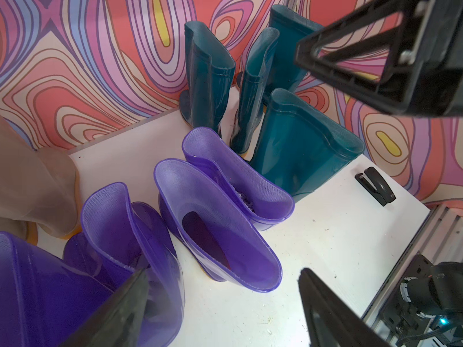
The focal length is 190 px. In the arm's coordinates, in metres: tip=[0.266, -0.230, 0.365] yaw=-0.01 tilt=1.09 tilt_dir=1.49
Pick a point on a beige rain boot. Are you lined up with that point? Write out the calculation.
Beige rain boot: pixel (2, 180)
Where the gripper would land if lowered vertically: (200, 309)
Error right in the image ≈ -0.276 m
Error up in the image ≈ 0.128 m
Image right, in the arm's axes = (cos(yaw), sin(yaw)) = (cos(-0.01), sin(-0.01)) = (1.000, -0.010)
Image up, in the arm's axes = (-sin(yaw), cos(yaw)) = (0.010, 1.000)
Move = error right × image right + error up × image up = -0.276 × (1.000, -0.010) + 0.128 × (0.010, 1.000) = (-0.275, 0.131) m
Goal = tip + move = (0.266, -0.230) + (-0.275, 0.131) = (-0.009, -0.099) m
Distance to move = √((-0.275)² + 0.131²) = 0.305 m
Lined up (within 0.02 m)? 0.305 ≥ 0.02, so no
